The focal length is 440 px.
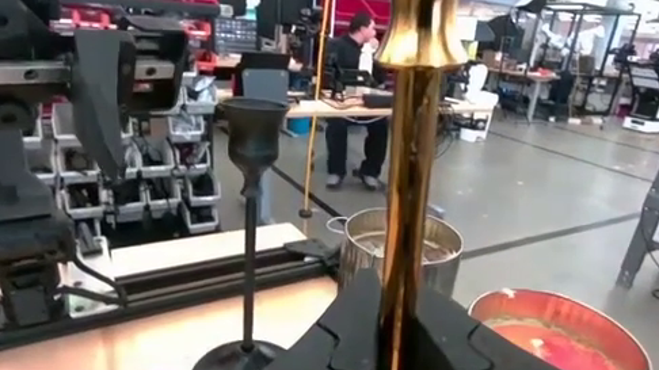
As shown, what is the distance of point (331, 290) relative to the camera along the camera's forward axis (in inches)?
23.57

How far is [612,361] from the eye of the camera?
7.44 inches

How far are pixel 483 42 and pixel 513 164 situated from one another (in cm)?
156.8

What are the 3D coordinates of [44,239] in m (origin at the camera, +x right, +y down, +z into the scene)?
(-0.284, 0.054, 0.436)

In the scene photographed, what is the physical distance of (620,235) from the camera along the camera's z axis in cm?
290.7

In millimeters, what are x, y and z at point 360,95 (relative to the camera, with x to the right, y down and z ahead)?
(181, -526, 2624)

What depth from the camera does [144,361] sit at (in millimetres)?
451

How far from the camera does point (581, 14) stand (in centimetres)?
500.3

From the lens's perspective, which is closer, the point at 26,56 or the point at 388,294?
the point at 388,294

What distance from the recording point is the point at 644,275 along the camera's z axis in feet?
7.93

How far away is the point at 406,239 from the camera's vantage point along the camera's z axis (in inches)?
3.03

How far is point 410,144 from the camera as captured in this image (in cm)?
7.4

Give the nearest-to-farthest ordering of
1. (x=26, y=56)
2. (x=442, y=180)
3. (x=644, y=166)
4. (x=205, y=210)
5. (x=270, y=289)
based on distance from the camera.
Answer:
(x=26, y=56), (x=270, y=289), (x=205, y=210), (x=442, y=180), (x=644, y=166)

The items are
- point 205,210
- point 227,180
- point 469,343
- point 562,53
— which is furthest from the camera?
point 562,53

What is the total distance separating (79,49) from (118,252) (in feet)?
1.62

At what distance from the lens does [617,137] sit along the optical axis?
524.5 centimetres

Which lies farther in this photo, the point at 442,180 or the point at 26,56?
the point at 442,180

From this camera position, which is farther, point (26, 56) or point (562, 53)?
point (562, 53)

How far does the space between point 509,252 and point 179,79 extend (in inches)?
101.68

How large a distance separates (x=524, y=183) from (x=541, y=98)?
2.25 meters

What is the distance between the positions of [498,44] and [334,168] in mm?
2960

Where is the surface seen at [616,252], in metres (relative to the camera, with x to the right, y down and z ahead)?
(1.794, 0.424, 2.660)

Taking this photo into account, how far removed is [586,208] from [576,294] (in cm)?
144.8
